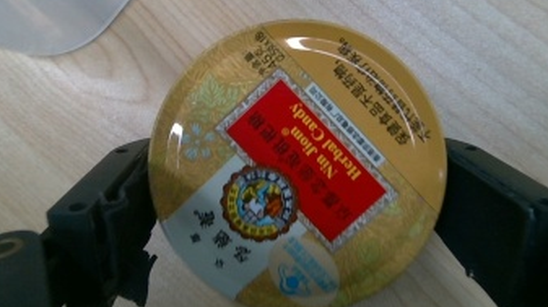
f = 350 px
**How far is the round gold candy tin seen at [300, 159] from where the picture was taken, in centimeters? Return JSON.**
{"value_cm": 8.3}

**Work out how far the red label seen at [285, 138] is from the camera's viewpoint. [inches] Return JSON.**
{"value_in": 3.3}

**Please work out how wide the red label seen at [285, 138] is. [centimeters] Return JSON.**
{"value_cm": 1.4}

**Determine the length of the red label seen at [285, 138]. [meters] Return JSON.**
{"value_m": 0.036}

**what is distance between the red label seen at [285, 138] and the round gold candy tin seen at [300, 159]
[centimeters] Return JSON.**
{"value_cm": 0.6}

